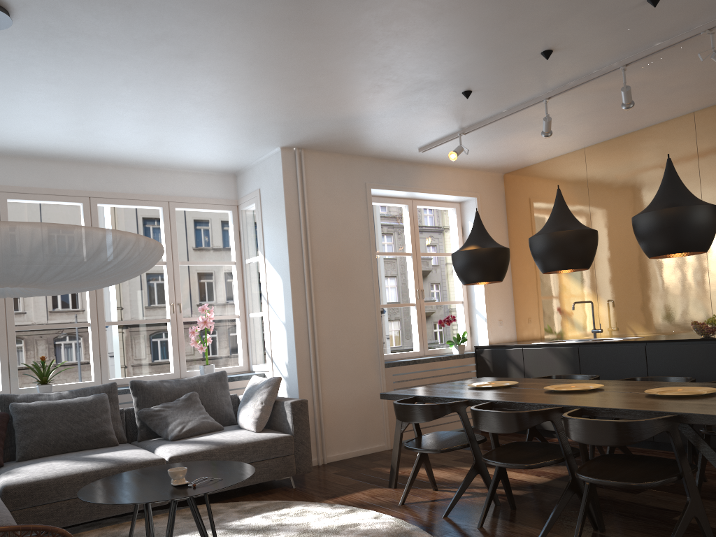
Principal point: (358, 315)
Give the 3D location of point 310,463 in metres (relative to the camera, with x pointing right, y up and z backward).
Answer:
(-0.36, -1.13, -4.71)

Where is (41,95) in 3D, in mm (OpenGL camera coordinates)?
(-2014, 1398, -3936)

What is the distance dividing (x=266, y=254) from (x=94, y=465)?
98.0 inches

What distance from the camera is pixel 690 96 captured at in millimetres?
4878

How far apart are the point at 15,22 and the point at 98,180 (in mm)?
2455

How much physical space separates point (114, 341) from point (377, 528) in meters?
26.0

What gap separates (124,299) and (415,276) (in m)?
50.8

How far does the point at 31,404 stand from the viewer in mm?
4366

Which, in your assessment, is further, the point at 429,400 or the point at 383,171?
the point at 383,171

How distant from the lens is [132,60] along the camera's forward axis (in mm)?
3553

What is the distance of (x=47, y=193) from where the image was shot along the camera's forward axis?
17.0ft

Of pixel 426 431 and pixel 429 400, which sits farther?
pixel 426 431

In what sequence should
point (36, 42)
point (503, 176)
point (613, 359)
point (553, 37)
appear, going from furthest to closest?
point (503, 176), point (613, 359), point (553, 37), point (36, 42)

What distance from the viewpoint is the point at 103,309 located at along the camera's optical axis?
537cm

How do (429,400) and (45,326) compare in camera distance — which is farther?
(45,326)

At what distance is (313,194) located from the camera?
5557 mm

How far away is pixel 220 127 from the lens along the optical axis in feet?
15.7

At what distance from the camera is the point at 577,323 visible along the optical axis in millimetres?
6315

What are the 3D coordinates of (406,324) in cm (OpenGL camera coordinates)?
(474, -89, -6028)

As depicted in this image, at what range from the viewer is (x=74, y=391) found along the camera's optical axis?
4.69 metres

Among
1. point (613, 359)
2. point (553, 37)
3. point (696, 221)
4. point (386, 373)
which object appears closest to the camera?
point (696, 221)

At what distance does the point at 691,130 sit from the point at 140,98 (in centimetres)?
447

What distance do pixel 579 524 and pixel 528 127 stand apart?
11.7ft
